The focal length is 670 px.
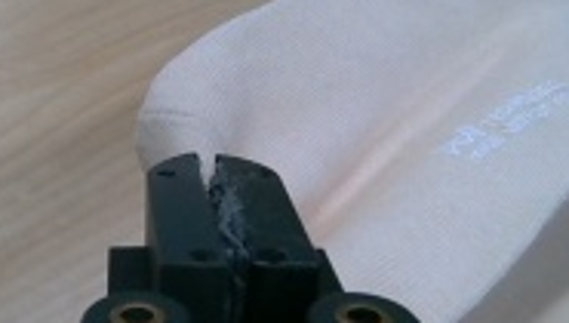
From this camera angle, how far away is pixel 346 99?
15.0 cm

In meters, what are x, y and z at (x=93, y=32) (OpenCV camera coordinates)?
(-0.068, -0.047, 0.235)

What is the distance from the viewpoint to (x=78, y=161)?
19.5 cm

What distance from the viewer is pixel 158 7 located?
0.25m

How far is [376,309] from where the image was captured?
80 millimetres

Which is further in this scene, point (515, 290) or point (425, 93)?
point (515, 290)

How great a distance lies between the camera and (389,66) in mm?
161

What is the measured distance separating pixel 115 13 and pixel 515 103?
0.14 meters

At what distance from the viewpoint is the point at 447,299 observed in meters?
0.12

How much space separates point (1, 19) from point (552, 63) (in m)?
0.17

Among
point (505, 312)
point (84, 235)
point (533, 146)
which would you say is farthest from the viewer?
point (505, 312)

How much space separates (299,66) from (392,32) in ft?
0.10

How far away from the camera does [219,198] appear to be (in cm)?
10.1

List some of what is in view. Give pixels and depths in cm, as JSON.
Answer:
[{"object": "sock", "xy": [478, 93], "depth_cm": 16.6}]

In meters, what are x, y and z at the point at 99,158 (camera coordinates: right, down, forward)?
(-0.056, -0.001, 0.199)

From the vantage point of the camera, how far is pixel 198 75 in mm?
126

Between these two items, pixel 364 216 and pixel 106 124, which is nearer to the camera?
pixel 364 216

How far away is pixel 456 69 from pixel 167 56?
0.345 ft
